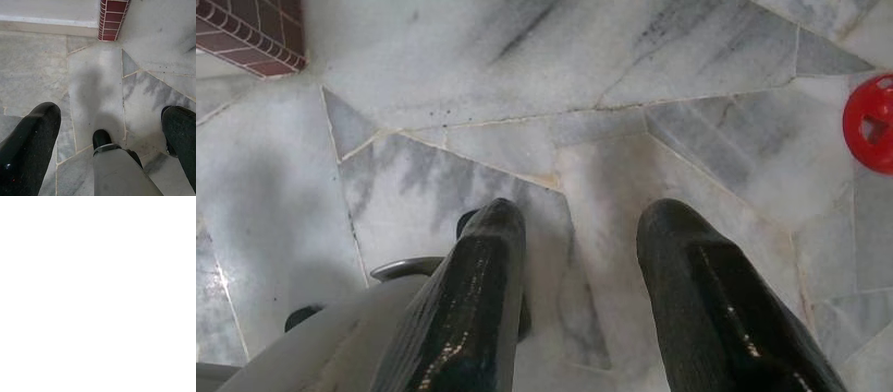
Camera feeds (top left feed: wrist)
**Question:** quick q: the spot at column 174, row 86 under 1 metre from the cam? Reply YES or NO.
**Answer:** YES.

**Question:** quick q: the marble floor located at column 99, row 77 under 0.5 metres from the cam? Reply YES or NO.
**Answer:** NO.

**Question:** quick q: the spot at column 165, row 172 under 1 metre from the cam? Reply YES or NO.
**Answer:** YES.

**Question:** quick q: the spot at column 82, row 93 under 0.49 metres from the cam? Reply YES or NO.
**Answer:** NO.

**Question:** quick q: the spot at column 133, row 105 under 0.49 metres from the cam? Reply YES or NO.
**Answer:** NO.

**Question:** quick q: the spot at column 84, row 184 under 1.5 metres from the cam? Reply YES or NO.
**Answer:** YES.

